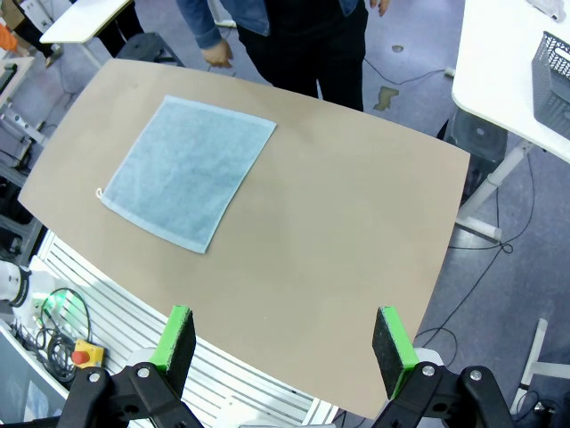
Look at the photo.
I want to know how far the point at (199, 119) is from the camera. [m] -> Roughly 0.775 meters
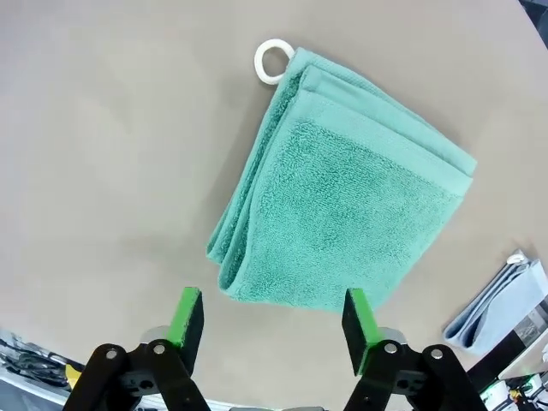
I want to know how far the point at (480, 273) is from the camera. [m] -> Roughly 0.326 meters
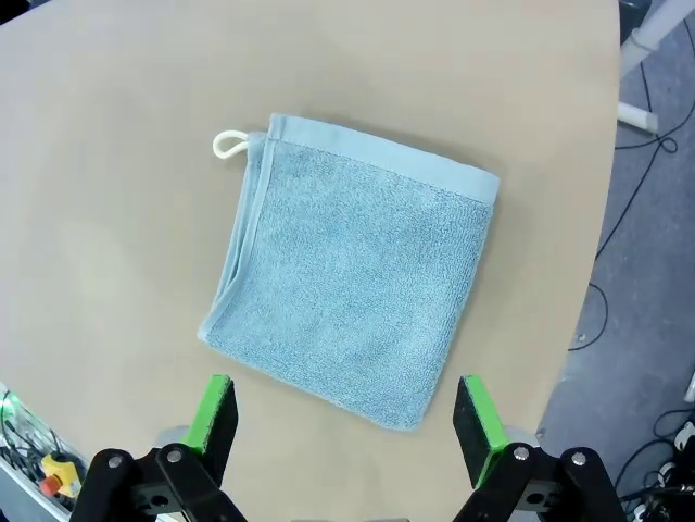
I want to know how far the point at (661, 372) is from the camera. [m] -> Roughly 0.957 meters
